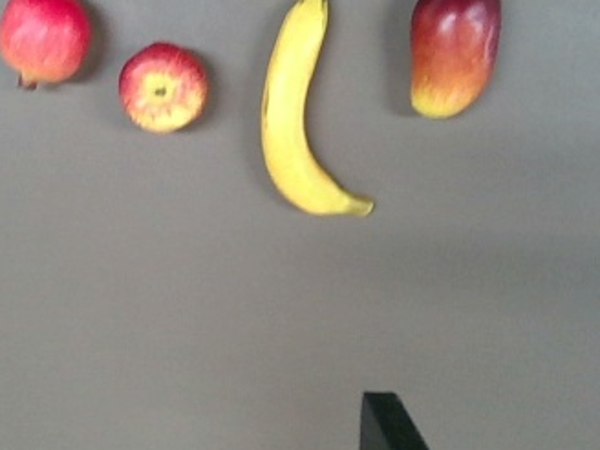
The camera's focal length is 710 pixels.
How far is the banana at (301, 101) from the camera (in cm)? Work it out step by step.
Physical size ≈ 16.6 cm
Edges: (283, 21), (326, 214)
Apparent size = √((326 − 283)² + (214 − 21)²) = 198 px
Distance from the camera = focal length × physical size ÷ apparent size = 710 × 16.6 ÷ 198 = 59.5 cm
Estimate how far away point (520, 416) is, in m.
0.635
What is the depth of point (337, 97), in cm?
61.4
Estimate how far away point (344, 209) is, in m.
0.607
